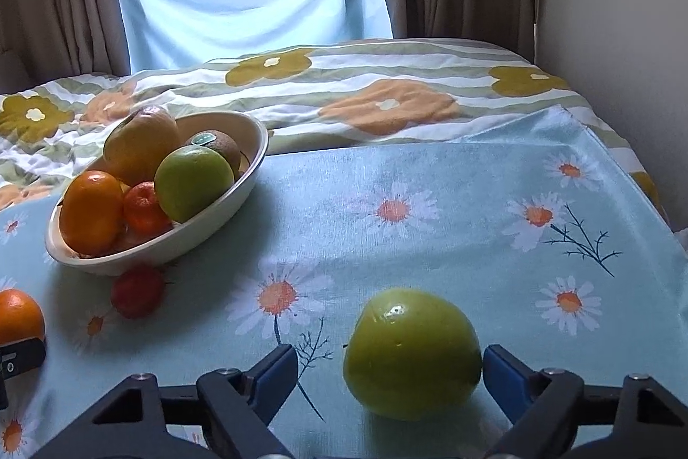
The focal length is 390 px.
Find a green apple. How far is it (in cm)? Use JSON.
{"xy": [412, 361], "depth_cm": 11.8}
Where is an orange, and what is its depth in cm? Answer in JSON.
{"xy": [92, 204], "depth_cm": 20.8}
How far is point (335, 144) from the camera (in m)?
0.671
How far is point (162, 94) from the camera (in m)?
0.944
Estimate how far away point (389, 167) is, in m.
0.301
